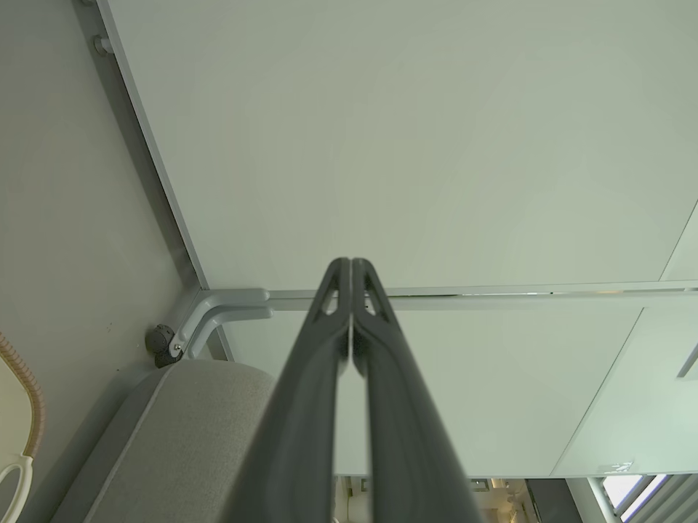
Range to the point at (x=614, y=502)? 3497 mm
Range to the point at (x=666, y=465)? 1408 mm
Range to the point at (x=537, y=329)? 987 mm
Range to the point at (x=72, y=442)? 594 mm
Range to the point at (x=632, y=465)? 1418 mm
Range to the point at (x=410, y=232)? 810 mm
